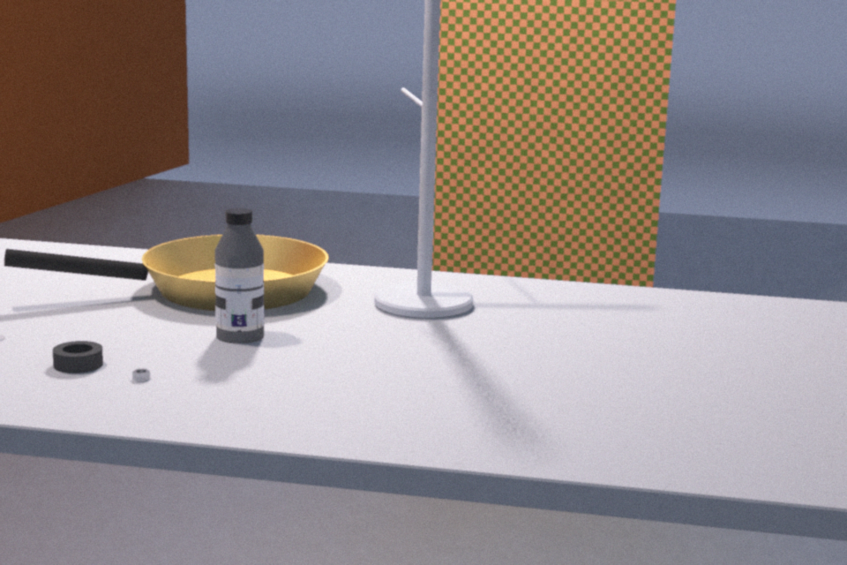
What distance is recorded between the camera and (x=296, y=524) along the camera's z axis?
9.062ft

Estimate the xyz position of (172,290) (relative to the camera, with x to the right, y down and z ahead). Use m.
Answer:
(-0.311, 0.009, 1.588)

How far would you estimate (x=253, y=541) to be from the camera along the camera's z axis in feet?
8.80

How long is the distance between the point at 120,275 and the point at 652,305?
68.0 cm

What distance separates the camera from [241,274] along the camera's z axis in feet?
4.74

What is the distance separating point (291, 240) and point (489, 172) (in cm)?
173.4

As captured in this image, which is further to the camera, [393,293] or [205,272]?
[205,272]

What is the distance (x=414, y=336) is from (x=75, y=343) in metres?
0.39

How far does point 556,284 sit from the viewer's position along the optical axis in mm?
1744

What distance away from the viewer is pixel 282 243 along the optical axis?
5.785 feet

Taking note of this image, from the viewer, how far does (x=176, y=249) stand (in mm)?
1728

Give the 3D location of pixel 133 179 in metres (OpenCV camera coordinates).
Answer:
(-1.399, -0.496, 6.187)

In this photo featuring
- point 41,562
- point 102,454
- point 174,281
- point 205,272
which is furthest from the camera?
point 41,562

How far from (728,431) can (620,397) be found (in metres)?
0.13

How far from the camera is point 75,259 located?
5.177 ft

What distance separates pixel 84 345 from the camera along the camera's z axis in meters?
1.39

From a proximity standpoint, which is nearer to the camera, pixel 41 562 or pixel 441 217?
pixel 41 562
